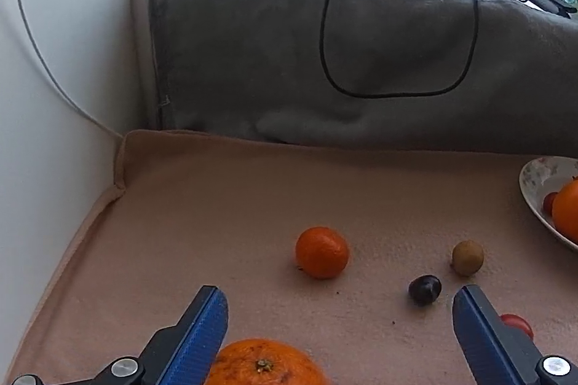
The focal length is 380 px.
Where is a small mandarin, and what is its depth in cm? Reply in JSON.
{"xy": [322, 252], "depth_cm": 27.4}
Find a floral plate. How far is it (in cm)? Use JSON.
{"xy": [536, 177], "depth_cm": 38.7}
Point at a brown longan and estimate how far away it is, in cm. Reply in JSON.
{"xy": [468, 256], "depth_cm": 28.7}
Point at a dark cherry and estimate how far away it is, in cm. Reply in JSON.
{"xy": [423, 288], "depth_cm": 26.5}
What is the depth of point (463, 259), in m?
0.288
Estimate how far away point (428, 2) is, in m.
0.333
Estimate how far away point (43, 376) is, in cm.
17.5
